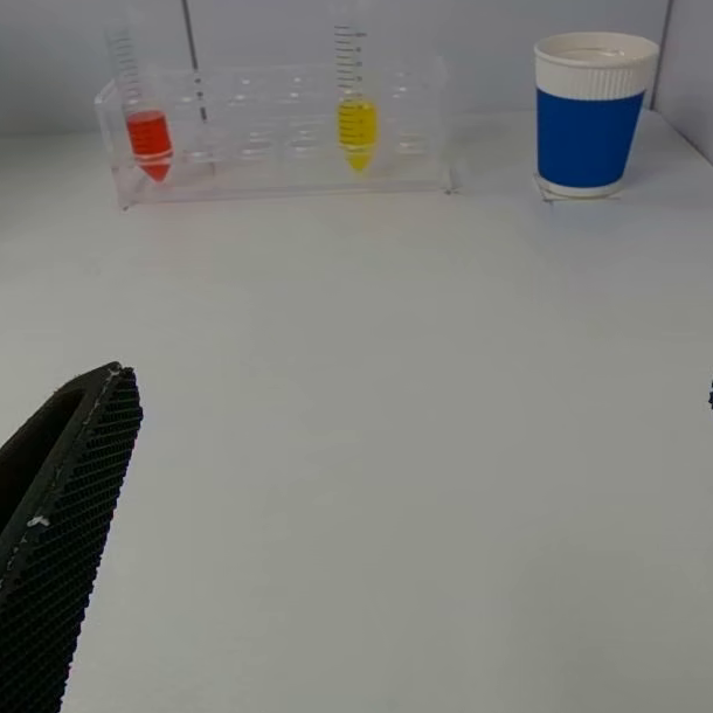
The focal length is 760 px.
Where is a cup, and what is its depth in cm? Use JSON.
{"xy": [593, 64], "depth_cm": 45.8}
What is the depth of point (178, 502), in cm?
30.4
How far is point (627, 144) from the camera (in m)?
0.501
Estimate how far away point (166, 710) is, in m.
0.232
